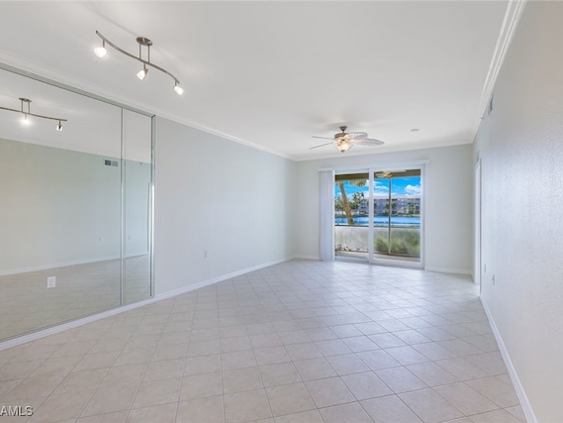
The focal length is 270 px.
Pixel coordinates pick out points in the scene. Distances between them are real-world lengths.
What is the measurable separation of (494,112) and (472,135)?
2.72 meters

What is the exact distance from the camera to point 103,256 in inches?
152

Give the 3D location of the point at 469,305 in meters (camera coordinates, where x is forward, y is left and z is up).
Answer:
(3.76, -2.60, -1.30)

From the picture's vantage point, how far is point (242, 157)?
18.9 ft

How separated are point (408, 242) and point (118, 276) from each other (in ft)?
19.6

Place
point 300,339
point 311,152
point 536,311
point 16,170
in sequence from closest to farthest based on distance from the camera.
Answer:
point 536,311 → point 300,339 → point 16,170 → point 311,152

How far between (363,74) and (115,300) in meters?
4.17

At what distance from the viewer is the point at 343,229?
7.40 metres

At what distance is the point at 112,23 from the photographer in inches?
83.6

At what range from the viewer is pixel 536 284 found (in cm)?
159

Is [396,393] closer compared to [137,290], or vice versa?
[396,393]

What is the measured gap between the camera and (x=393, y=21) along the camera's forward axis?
2.10 m

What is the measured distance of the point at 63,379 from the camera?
213 cm

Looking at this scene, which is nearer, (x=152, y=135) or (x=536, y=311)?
(x=536, y=311)

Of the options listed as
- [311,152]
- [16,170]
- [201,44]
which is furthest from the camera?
[311,152]

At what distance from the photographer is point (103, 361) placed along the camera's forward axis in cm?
241

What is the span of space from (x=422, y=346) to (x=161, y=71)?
3.87 meters

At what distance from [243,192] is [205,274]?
74.6 inches

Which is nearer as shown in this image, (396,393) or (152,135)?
(396,393)

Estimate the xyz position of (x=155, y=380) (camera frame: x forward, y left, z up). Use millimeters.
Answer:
(2123, 986, -1326)

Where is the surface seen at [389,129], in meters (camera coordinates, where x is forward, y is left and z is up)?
(4.86, -1.93, 1.47)

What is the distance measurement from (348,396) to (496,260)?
81.5 inches

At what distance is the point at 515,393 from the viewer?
195cm
